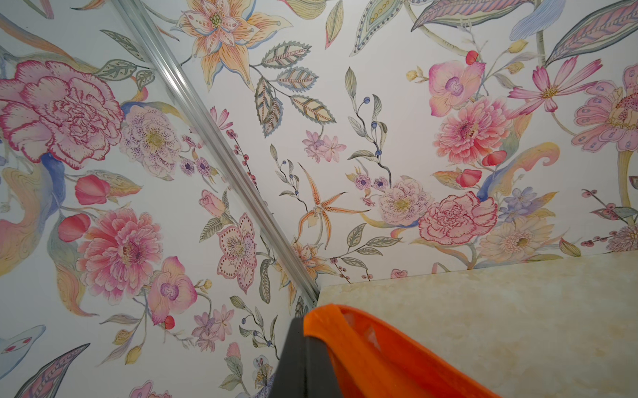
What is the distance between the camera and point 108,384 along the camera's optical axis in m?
0.326

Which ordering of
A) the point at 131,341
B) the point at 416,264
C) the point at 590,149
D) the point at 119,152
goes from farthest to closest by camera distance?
the point at 416,264 → the point at 590,149 → the point at 119,152 → the point at 131,341

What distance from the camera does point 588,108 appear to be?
0.405m

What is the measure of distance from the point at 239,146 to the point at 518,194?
1.969 ft

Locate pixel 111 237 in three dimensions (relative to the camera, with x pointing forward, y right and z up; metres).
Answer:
(0.363, -0.321, -0.056)

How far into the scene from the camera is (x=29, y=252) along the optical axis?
0.930 feet

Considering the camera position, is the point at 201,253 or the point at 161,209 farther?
the point at 201,253

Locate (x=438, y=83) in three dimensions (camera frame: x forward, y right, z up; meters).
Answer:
(0.431, 0.203, 0.187)

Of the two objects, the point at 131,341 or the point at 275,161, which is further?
the point at 275,161

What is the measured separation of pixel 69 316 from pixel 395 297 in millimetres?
636

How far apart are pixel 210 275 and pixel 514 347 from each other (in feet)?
1.942

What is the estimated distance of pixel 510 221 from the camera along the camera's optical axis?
0.535m

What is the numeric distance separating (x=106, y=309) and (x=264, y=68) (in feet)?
1.521

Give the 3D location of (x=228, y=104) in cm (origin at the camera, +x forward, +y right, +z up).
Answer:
(54.1, -20.7, 20.0)

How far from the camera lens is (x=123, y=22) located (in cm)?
45.2

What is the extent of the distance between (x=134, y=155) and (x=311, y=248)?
47.4 centimetres

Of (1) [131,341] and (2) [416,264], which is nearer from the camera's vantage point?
(1) [131,341]

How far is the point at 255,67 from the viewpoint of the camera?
1.591 feet

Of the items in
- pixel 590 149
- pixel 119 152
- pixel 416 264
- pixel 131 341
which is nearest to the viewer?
pixel 131 341

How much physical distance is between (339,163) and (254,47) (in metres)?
0.278

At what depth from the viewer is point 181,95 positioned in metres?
0.522

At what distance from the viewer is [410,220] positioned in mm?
588

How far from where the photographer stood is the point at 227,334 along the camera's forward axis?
0.509 metres
